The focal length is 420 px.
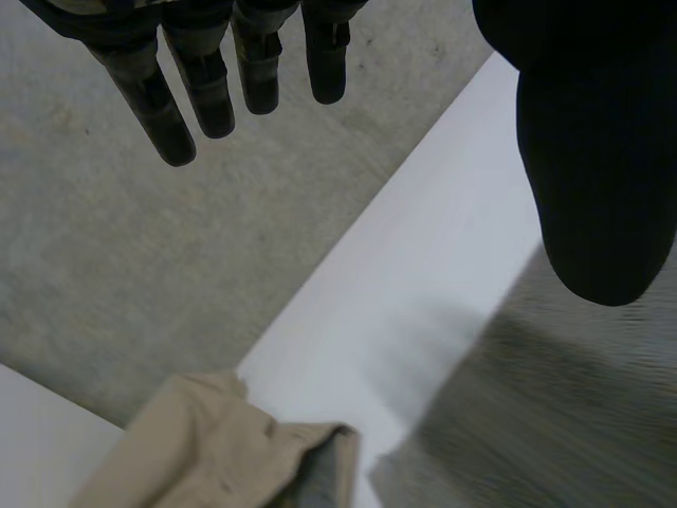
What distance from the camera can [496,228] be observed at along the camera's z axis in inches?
14.04

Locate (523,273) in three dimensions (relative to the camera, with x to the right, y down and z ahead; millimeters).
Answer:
(131, 11, 295)

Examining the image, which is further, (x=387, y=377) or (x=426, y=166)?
(x=426, y=166)

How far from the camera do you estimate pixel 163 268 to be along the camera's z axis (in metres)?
0.615

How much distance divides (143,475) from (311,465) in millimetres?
212

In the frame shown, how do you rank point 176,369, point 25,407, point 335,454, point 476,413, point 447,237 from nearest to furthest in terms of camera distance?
point 476,413
point 335,454
point 447,237
point 25,407
point 176,369

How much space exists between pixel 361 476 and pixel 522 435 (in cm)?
11.9

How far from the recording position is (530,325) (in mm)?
261

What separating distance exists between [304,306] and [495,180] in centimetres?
32.1

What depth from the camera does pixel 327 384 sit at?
1.315ft

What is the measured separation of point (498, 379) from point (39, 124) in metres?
0.623

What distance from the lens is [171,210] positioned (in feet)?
1.986

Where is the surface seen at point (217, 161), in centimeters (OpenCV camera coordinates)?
(-18.0, -14.2, 61.2)

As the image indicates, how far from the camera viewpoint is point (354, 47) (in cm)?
64.3

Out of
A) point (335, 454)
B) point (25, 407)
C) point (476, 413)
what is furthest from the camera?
point (25, 407)

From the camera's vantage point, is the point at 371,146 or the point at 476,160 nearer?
the point at 476,160

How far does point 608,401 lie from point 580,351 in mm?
33

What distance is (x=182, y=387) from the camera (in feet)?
1.697

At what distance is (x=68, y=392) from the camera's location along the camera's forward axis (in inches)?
23.79

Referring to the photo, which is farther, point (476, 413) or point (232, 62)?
point (232, 62)

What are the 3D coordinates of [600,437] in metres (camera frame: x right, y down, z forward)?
(0.120, 0.083, 0.190)

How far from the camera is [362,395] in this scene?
34.7cm

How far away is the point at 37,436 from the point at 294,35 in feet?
2.095
